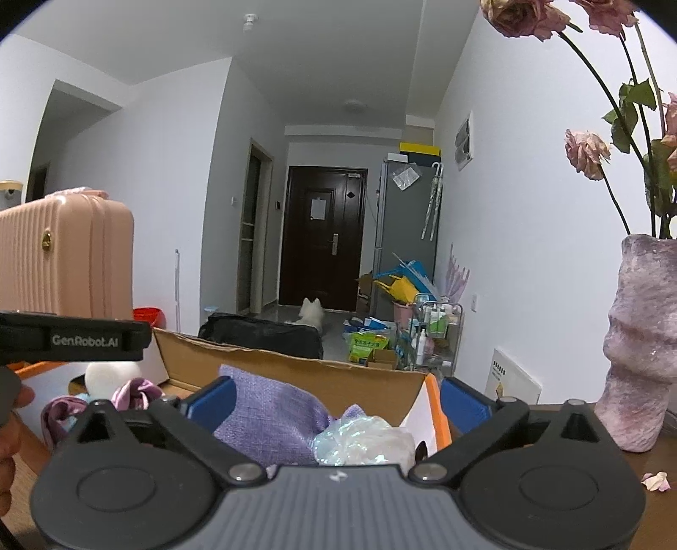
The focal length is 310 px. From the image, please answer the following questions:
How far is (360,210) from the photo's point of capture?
4.482 meters

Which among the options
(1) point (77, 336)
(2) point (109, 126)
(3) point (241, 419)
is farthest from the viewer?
(2) point (109, 126)

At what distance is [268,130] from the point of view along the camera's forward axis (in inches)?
137.61

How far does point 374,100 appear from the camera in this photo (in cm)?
310.8

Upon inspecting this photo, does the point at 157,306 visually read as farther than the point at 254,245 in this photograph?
No

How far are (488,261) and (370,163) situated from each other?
3.447 m

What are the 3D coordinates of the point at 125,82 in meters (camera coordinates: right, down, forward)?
(-2.332, -2.430, 2.164)

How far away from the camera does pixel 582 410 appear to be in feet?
0.229

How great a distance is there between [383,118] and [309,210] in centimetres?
175.7

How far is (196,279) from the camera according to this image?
2.511 m

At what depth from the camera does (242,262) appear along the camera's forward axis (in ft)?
11.789

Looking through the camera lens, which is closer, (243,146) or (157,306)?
(157,306)

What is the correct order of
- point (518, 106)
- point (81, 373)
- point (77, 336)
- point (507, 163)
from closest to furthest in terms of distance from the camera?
point (77, 336) → point (81, 373) → point (518, 106) → point (507, 163)

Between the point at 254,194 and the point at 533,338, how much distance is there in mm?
3590

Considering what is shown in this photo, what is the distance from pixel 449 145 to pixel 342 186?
2.357 meters

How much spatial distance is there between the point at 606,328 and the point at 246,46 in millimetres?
3111

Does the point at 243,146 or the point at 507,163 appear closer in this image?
the point at 507,163

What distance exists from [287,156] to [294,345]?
163.68 inches

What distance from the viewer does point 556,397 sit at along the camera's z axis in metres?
0.709

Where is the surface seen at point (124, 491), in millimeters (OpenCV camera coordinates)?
(-40, 35, 41)

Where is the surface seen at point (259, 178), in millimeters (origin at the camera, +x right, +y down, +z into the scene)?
(-1051, -1662, 3811)

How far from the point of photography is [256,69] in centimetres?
242.3

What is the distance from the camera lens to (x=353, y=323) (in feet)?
10.036
